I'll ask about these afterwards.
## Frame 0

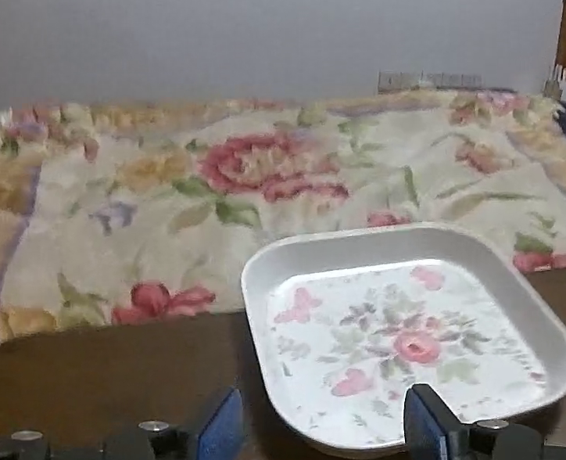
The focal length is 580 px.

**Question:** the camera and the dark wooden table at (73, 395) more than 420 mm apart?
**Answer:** no

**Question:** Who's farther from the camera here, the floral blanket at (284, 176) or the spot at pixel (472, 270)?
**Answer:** the floral blanket at (284, 176)

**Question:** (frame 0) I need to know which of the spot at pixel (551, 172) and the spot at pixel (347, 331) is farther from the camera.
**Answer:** the spot at pixel (551, 172)

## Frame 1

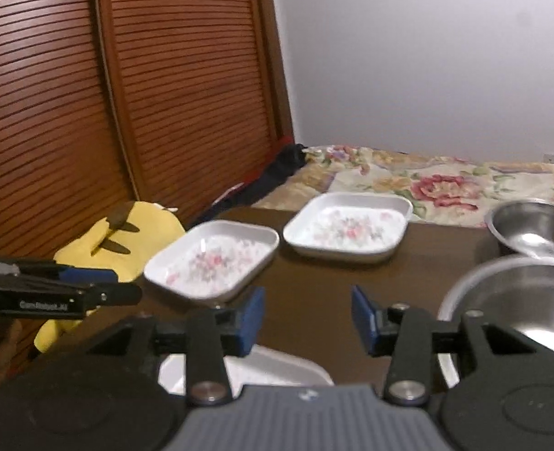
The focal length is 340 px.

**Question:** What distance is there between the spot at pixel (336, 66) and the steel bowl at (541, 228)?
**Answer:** 1931 mm

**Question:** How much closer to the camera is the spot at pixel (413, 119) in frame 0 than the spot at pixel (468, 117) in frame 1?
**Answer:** 430 mm

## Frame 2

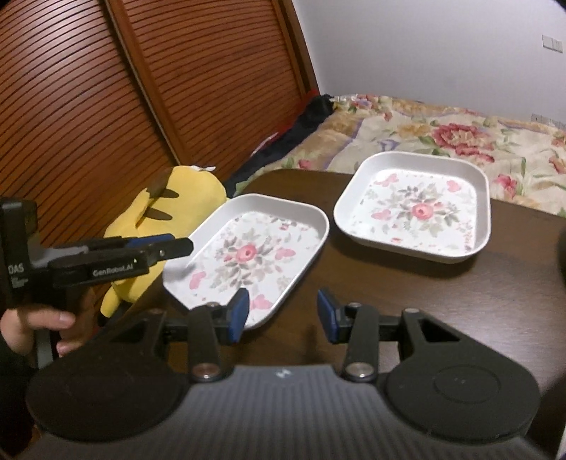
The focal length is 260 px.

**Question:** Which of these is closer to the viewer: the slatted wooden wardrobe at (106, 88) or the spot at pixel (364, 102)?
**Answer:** the slatted wooden wardrobe at (106, 88)

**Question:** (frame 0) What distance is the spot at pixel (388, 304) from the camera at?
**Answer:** 298 mm

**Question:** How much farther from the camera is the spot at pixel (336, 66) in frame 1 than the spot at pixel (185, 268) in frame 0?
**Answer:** 1169 mm

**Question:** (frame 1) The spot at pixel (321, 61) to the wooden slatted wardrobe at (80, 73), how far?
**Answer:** 1665 mm

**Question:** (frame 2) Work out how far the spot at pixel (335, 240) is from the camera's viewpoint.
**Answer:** 215 mm

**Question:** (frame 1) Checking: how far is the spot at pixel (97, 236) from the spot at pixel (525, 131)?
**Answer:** 2093 mm

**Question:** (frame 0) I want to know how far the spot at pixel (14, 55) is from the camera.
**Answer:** 1715 mm

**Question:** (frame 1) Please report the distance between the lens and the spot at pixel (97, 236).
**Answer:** 677 mm

